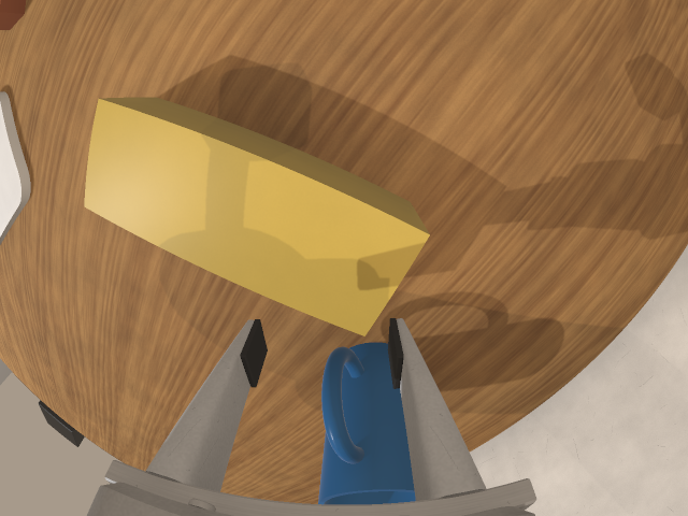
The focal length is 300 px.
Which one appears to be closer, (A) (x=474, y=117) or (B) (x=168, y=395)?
(A) (x=474, y=117)

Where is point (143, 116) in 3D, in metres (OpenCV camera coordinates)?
(-0.086, -0.061, 0.099)

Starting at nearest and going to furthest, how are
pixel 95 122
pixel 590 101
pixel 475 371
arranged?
1. pixel 95 122
2. pixel 590 101
3. pixel 475 371

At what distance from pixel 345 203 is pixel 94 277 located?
24.0 centimetres

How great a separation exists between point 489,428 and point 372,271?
269 mm

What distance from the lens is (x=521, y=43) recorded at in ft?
0.385

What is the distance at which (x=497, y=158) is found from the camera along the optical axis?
149 mm

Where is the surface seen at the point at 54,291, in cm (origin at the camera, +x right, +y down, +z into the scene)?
(-31.1, 3.6, 21.4)

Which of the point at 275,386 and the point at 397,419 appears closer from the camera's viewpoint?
the point at 397,419

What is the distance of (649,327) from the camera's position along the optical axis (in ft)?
0.569

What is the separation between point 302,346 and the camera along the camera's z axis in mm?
214

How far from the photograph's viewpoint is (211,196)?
0.115 meters

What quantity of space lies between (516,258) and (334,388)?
5.49 inches

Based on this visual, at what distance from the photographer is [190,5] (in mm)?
114

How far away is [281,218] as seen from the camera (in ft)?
0.387

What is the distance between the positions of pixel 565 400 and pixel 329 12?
374 mm

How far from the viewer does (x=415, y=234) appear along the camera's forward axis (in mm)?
119

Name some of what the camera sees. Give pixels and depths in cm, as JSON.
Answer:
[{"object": "block", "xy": [252, 209], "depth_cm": 11.7}, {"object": "mug", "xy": [366, 429], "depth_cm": 14.4}]
